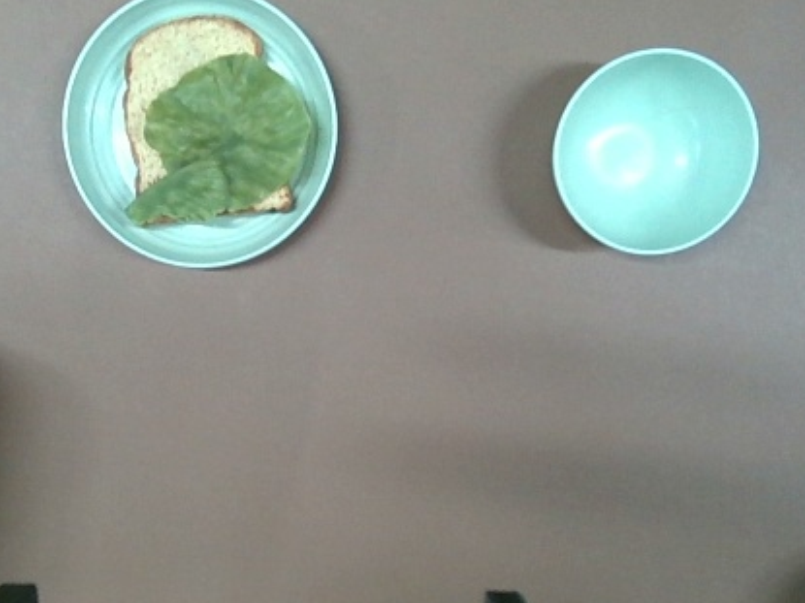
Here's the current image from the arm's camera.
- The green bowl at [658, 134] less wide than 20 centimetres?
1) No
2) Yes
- 2
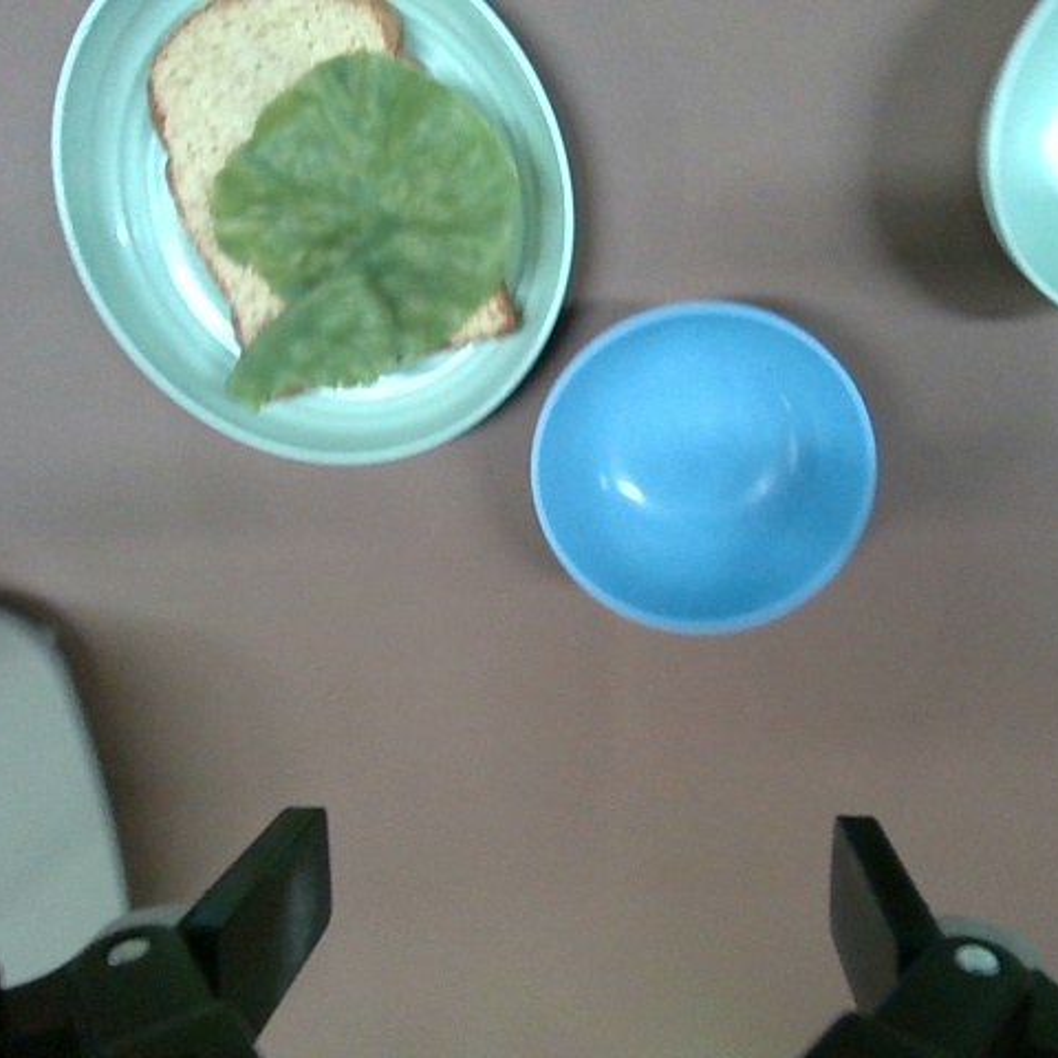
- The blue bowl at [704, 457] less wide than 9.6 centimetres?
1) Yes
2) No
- 2
